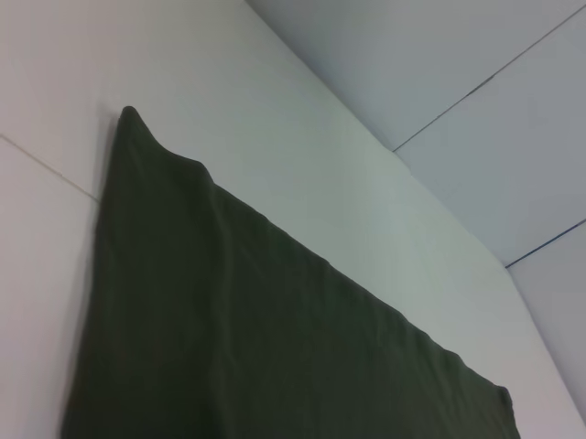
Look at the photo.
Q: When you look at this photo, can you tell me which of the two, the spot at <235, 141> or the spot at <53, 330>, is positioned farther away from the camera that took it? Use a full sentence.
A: Looking at the spot at <235, 141> and the spot at <53, 330>, the one further back is the spot at <235, 141>.
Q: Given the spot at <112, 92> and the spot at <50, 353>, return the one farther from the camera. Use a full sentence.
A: Of the spot at <112, 92> and the spot at <50, 353>, the one farther from the camera is the spot at <112, 92>.
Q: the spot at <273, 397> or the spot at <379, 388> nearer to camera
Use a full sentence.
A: Of the two, the spot at <273, 397> and the spot at <379, 388>, the one nearest the camera is the spot at <273, 397>.
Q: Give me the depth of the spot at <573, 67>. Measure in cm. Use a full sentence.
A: The estimated depth of the spot at <573, 67> from the camera is 85.0cm.
